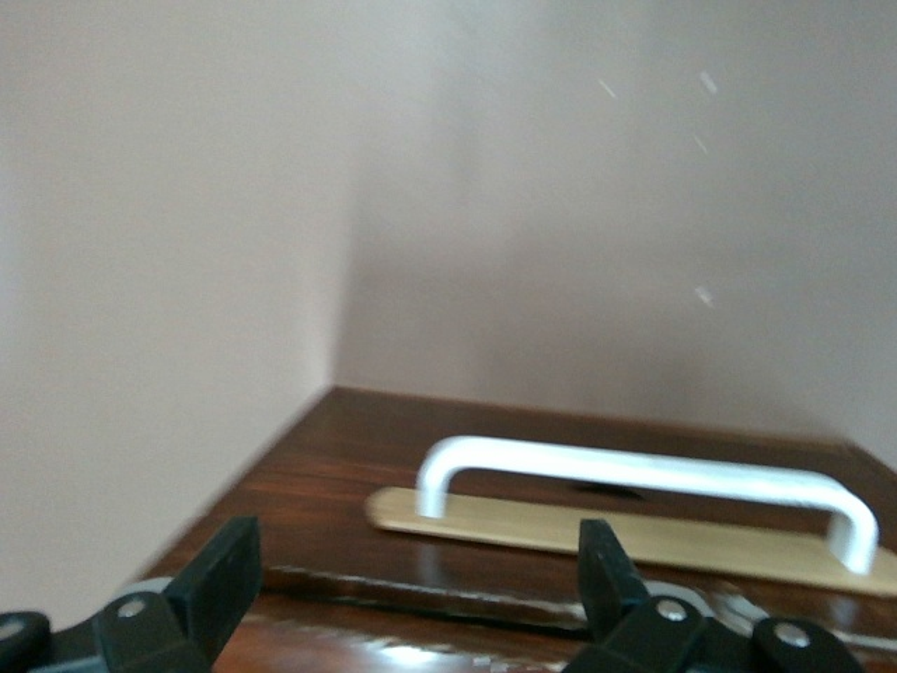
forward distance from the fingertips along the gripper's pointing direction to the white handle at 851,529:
38 millimeters.
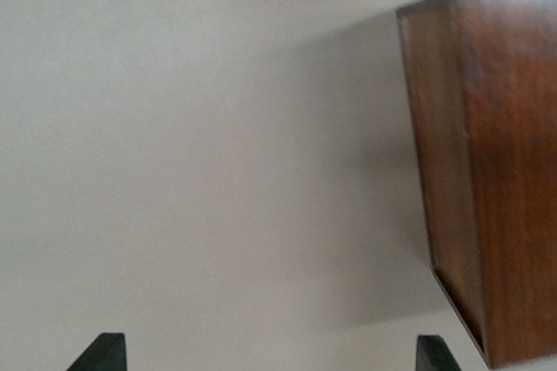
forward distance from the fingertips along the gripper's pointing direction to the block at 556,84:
240 millimeters.
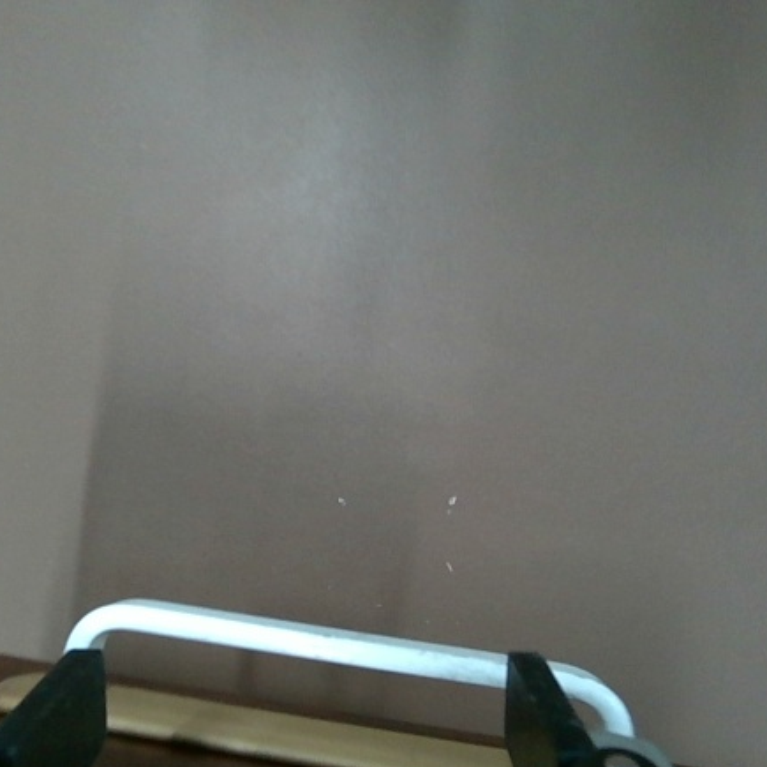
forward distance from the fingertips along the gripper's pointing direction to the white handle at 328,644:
69 millimeters.
